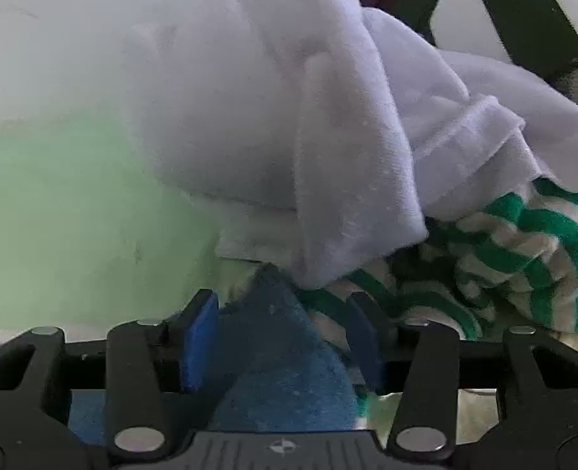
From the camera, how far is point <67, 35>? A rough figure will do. 33 centimeters
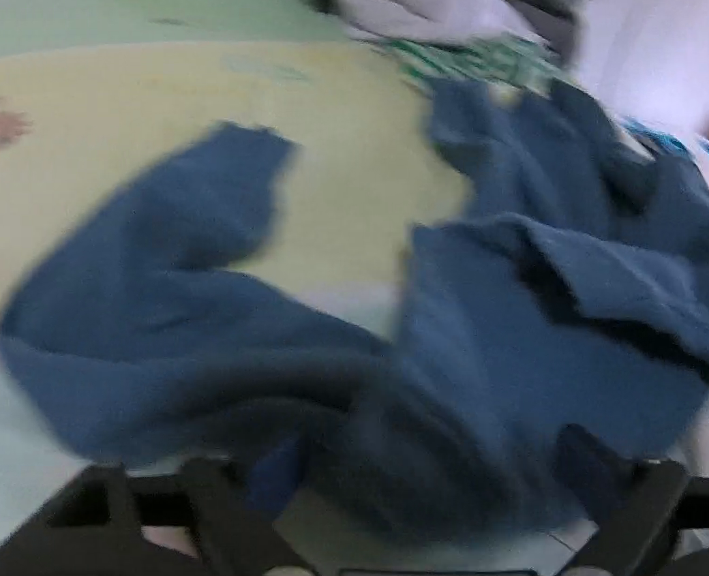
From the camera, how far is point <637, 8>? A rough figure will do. 77 centimeters
